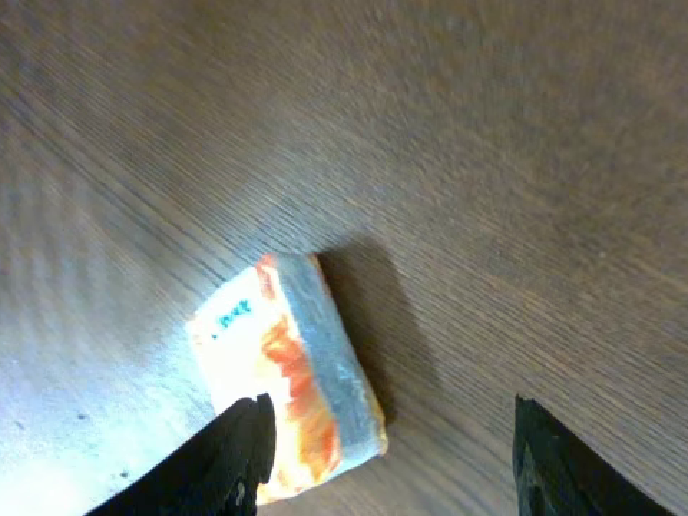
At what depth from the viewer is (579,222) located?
124mm

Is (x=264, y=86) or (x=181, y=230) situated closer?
(x=264, y=86)

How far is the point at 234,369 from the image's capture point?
158 millimetres

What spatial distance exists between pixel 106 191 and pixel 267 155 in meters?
0.10

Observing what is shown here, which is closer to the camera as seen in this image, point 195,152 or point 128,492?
point 128,492

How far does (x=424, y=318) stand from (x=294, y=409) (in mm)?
49

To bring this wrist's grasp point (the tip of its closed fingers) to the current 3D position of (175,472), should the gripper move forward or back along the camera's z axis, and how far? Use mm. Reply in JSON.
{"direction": "back", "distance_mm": 28}

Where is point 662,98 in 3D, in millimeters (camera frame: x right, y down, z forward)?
(82, -41, 112)

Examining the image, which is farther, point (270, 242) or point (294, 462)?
point (270, 242)

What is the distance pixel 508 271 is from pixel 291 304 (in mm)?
67

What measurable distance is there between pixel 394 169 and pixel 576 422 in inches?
3.71

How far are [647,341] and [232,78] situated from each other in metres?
0.17

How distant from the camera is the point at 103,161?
0.24 meters

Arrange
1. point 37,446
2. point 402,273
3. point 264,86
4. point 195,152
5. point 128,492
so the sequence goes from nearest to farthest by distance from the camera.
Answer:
point 128,492, point 402,273, point 264,86, point 195,152, point 37,446

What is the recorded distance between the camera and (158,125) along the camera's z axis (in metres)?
0.22

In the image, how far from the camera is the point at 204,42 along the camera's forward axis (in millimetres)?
199

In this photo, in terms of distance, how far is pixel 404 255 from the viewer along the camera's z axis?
0.15 m

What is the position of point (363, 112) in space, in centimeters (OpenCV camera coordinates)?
(0.7, -5.0, 15.9)

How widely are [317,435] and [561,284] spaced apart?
84mm

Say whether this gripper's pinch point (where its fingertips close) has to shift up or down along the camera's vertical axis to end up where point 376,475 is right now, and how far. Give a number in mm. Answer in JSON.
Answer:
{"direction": "down", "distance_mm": 42}

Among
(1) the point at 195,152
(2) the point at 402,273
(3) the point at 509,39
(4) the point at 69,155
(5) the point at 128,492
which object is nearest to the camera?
(5) the point at 128,492

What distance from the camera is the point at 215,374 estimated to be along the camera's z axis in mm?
165

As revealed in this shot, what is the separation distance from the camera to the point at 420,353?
0.15 m

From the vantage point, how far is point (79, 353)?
26.0 cm

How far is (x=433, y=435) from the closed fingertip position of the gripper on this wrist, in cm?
6.5

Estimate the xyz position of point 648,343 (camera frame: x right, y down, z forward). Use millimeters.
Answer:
(80, 23, 116)

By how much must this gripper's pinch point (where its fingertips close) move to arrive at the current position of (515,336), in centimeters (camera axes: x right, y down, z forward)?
(4.3, -1.1, 4.0)
